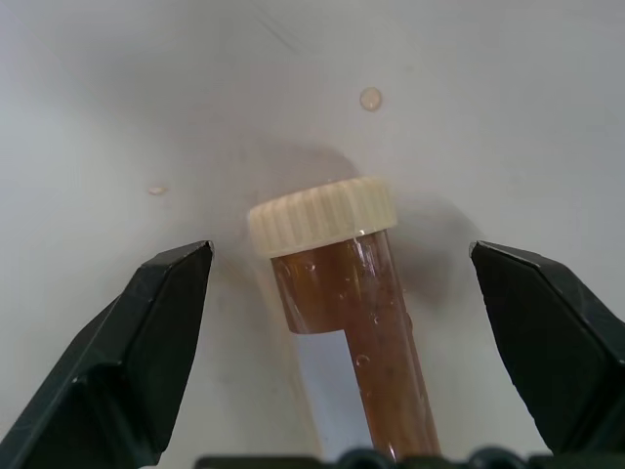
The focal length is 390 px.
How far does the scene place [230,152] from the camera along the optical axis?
0.11 meters

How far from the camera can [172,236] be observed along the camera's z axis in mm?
110

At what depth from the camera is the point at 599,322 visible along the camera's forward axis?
0.208ft

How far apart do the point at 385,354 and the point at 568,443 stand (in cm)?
3.8

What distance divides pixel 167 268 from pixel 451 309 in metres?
0.08

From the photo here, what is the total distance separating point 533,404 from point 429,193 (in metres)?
0.06

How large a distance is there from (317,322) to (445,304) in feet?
0.14

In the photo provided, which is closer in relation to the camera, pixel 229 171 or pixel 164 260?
pixel 164 260

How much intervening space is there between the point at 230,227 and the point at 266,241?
0.81 inches

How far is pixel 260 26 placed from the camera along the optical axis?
0.361 feet

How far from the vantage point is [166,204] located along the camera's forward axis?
4.32 inches

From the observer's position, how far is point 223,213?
0.363 feet

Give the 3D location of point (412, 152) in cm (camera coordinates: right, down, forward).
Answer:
(2.9, -2.4, 11.3)

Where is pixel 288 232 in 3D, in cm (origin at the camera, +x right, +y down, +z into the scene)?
(-0.6, -0.1, 9.1)

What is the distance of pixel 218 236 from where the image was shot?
11.1 centimetres

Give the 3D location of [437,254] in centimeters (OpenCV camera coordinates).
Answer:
(3.6, 0.5, 11.2)

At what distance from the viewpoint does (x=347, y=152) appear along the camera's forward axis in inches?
4.41

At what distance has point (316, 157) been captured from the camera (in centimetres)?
11.1

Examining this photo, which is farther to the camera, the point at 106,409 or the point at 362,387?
the point at 362,387
